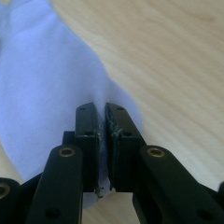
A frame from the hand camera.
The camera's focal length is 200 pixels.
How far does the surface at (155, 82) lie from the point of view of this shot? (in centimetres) About 17.9 cm.
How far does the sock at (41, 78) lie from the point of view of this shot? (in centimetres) About 14.0 cm.
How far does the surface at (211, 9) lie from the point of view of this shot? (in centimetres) About 21.6 cm.
